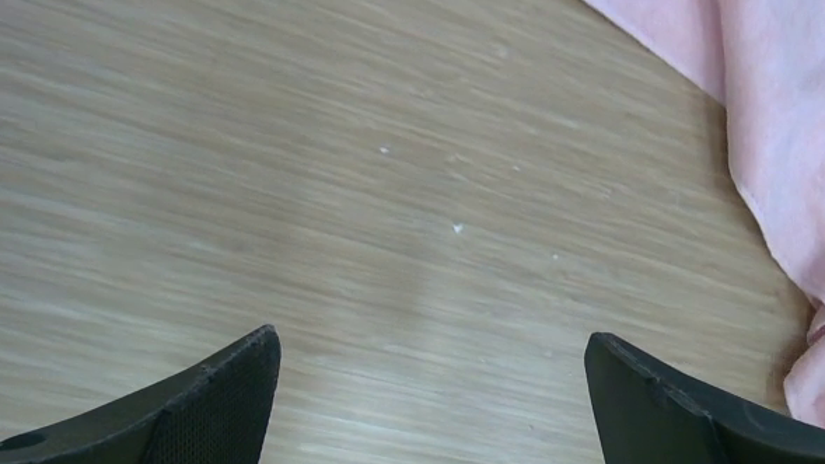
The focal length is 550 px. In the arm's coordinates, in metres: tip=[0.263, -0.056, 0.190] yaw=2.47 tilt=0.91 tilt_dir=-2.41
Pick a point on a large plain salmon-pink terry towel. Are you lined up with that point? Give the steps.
Large plain salmon-pink terry towel: pixel (764, 21)
Going straight down, the gripper lands at: (373, 314)
Offset right in the picture ≈ 0.234 m
Offset up in the picture ≈ 0.181 m
Picture right, in the arm's axes = (cos(yaw), sin(yaw)) = (cos(2.47), sin(2.47)) = (-0.783, 0.622)
Picture up, in the arm's axes = (-sin(yaw), cos(yaw)) = (-0.622, -0.783)
Move = offset right × picture right + offset up × picture up = 0.234 × (-0.783, 0.622) + 0.181 × (-0.622, -0.783) = (-0.296, 0.004) m
Target = tip + move = (0.263, -0.056) + (-0.296, 0.004) = (-0.033, -0.052) m
Length of the move = √((-0.296)² + 0.004²) = 0.296 m
Lined up (within 0.02 m)? 0.296 ≥ 0.02, so no
